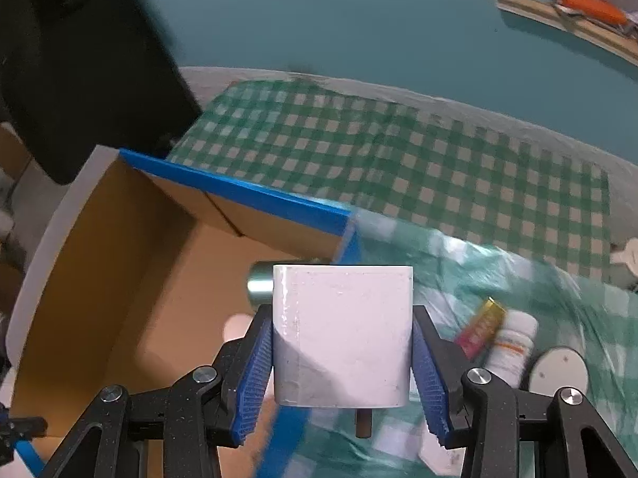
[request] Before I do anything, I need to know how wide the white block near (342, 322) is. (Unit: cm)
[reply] Roughly 4.7 centimeters.
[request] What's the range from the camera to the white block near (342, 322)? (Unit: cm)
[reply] Roughly 10.6 centimeters.
